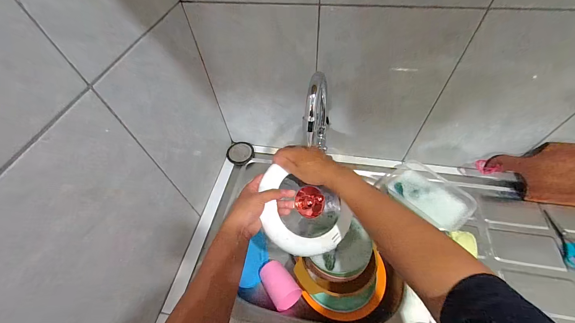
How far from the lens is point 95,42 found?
11.37 inches

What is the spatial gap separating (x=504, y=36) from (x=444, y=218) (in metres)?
0.357

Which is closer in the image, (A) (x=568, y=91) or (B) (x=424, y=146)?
(A) (x=568, y=91)

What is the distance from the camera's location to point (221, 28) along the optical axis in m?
0.462

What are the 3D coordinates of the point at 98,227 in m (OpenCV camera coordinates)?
(-0.253, 0.089, 0.324)

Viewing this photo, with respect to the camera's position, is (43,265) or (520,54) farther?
(520,54)

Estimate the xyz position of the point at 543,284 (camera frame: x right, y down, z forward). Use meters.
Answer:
(0.505, 0.242, 0.476)

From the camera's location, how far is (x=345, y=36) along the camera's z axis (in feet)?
1.438

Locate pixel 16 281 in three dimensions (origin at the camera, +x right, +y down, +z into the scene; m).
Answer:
(-0.275, 0.122, 0.245)

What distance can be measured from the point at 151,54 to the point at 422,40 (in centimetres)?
44.6

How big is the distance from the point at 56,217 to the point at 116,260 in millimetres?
124

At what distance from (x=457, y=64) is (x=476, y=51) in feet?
0.102

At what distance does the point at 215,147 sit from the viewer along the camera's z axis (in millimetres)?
646

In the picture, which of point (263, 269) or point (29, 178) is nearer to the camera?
point (29, 178)

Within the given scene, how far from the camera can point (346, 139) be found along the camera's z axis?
2.092 ft

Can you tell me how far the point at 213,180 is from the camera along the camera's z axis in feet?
2.137

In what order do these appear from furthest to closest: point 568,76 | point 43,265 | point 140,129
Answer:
1. point 568,76
2. point 140,129
3. point 43,265

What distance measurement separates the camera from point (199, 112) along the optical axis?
21.05 inches

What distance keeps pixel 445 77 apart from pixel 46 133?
0.595 metres

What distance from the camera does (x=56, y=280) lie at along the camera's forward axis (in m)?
0.283

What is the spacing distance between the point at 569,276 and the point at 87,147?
2.799 ft

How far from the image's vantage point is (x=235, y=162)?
0.694 m

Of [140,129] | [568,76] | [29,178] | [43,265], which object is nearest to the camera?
[29,178]
